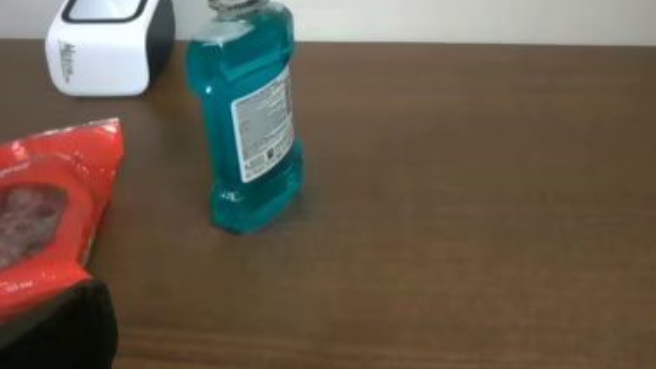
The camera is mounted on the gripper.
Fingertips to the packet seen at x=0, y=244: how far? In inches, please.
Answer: 11.8
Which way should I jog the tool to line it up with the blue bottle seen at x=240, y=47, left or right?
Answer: left
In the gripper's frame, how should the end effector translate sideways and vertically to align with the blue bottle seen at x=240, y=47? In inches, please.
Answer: left 3.1, down 1.0
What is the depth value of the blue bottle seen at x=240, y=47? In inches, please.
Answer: 11.8
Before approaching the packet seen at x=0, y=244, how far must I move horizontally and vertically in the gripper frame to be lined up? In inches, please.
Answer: left 8.3, down 4.9
